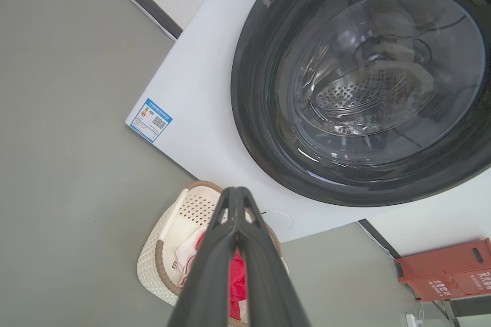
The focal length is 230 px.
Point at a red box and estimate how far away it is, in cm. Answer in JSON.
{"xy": [453, 271], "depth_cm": 117.2}
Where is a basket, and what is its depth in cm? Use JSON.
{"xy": [152, 273], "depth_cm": 38.1}
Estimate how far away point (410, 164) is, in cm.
43.8
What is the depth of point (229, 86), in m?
0.43
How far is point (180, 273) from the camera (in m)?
0.50
